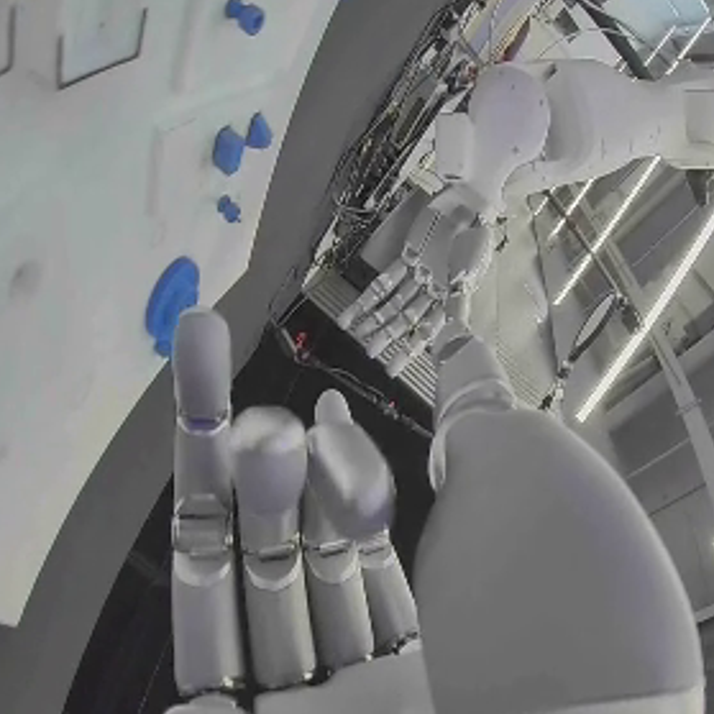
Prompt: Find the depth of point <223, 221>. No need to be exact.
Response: That's 32 centimetres.

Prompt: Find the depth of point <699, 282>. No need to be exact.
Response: That's 219 centimetres.

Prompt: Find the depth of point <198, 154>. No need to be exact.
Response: That's 22 centimetres.

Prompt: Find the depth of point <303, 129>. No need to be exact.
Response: That's 37 centimetres.

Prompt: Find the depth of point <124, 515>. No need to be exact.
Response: That's 40 centimetres.

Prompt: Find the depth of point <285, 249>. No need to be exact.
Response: That's 63 centimetres.

